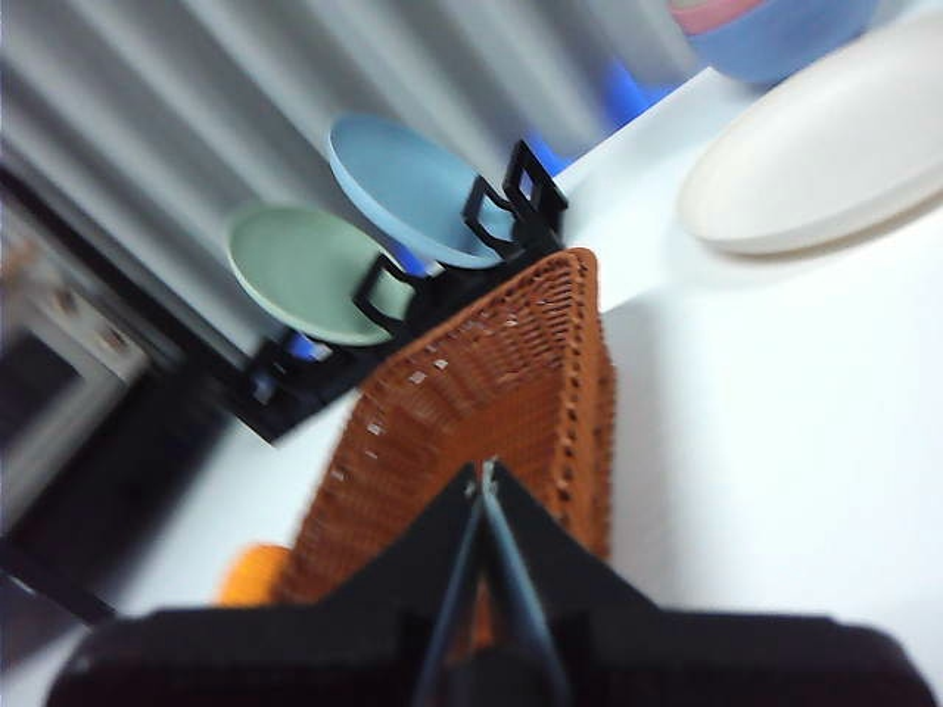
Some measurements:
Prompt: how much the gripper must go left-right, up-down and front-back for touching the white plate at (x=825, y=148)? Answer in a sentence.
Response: Head 20.5 cm to the right, 4.1 cm up and 31.3 cm forward.

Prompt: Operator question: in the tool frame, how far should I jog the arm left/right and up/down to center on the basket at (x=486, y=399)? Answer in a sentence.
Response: The alignment correction needed for the basket at (x=486, y=399) in the gripper's own frame is 0.2 cm to the right and 11.7 cm down.

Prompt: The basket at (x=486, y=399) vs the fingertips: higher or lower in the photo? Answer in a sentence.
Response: The basket at (x=486, y=399) is higher in the photo.

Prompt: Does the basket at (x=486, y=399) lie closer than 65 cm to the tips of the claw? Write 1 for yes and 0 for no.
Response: 1

